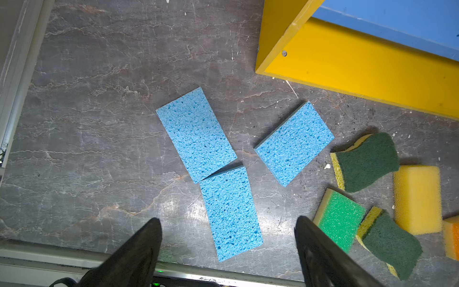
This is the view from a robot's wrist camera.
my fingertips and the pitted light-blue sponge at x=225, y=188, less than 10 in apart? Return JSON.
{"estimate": true}
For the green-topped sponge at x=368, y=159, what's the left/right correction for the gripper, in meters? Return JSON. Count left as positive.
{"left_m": -0.241}
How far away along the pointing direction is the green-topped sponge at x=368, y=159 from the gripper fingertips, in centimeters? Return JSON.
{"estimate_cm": 16.7}
